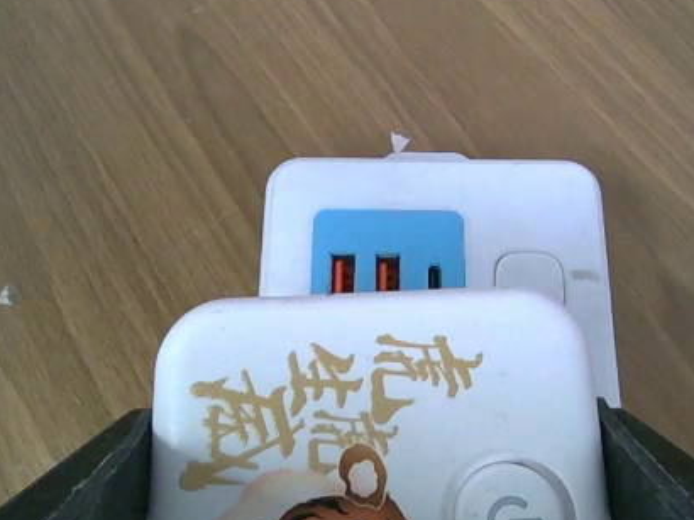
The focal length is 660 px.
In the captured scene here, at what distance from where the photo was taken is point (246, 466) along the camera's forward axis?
0.265 ft

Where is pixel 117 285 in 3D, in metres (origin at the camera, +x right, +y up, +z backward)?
(-0.061, -0.007, -0.180)

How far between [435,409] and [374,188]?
79 millimetres

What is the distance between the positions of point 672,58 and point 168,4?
0.155m

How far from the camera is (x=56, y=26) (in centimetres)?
20.2

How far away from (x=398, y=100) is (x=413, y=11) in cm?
3.2

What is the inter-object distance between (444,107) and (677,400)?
100mm

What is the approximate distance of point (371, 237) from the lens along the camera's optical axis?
14.8cm

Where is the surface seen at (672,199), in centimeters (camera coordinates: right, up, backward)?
(9.1, 1.7, -18.0)

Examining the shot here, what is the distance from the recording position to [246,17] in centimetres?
20.0

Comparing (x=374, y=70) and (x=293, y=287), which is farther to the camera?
(x=374, y=70)

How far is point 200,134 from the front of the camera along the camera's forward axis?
0.625 ft

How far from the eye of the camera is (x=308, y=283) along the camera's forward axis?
14.6 centimetres

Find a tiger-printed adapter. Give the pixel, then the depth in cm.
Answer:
(341,397), 8.2 cm

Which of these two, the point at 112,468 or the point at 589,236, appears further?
the point at 589,236

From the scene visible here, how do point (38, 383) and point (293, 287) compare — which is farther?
point (38, 383)

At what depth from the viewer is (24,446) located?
170 millimetres

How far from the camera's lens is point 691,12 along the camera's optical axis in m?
0.195
